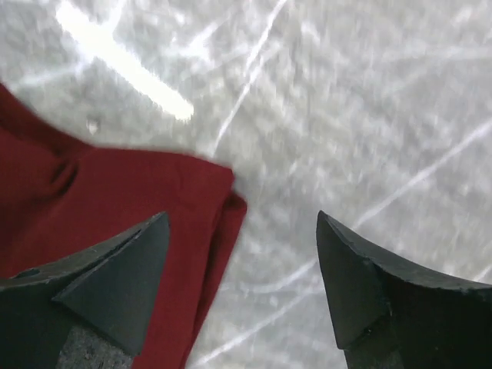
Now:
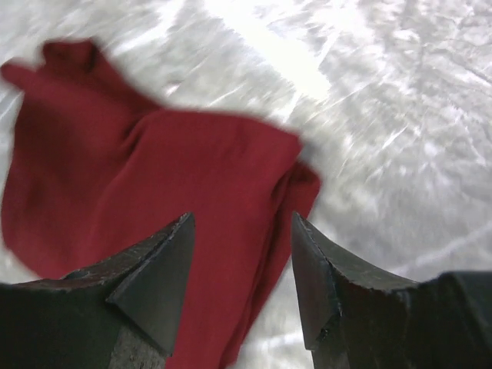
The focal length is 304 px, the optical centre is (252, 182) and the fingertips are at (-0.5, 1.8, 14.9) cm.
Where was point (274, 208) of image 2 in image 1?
[212, 232]
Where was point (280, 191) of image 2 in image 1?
[216, 218]
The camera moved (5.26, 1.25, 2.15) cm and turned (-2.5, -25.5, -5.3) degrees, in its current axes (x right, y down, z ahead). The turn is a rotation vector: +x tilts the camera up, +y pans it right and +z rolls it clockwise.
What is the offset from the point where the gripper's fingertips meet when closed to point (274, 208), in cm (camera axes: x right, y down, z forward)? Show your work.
In image 1: (212, 232)
Lens distortion: small
Without the rotation = (212, 232) rotated by (2.5, 25.5, 5.3) degrees = (346, 222)
Parallax in x = 346 - 274 = 72 px
Pixels from centre = 346 - 252 = 94 px
Depth = (focal length * move right - pixels from centre * move ahead) / parallax = (304 * 5.26 - 94 * 2.15) / 72 = (1599.04 - 202.1) / 72 = 1396.94 / 72 = 19.4 cm
Right of the camera = (x - centre x) * depth / focal length = (274 - 252) * 19.4 / 304 = 1.4 cm
Down from the camera = (y - centre y) * depth / focal length = (208 - 182) * 19.4 / 304 = 1.7 cm
Offset = (right, down, depth) - fingertips = (1.4, 1.7, 19.4) - (-0.5, 1.8, 14.9) = (1.9, -0.1, 4.5) cm
Would closing now pinch that exact spot? no
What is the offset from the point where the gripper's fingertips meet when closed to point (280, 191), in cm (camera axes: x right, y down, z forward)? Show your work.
In image 1: (216, 218)
Lens distortion: small
Without the rotation = (216, 218) rotated by (2.5, 25.5, 5.3) degrees = (352, 209)
Parallax in x = 352 - 280 = 72 px
Pixels from centre = 352 - 252 = 100 px
Depth = (focal length * move right - pixels from centre * move ahead) / parallax = (304 * 5.26 - 100 * 2.15) / 72 = (1599.04 - 215) / 72 = 1384.04 / 72 = 19.2 cm
Right of the camera = (x - centre x) * depth / focal length = (280 - 252) * 19.2 / 304 = 1.8 cm
Down from the camera = (y - centre y) * depth / focal length = (191 - 182) * 19.2 / 304 = 0.6 cm
Offset = (right, down, depth) - fingertips = (1.8, 0.6, 19.2) - (-0.5, 1.8, 14.9) = (2.3, -1.2, 4.3) cm
Would closing now pinch that exact spot? no
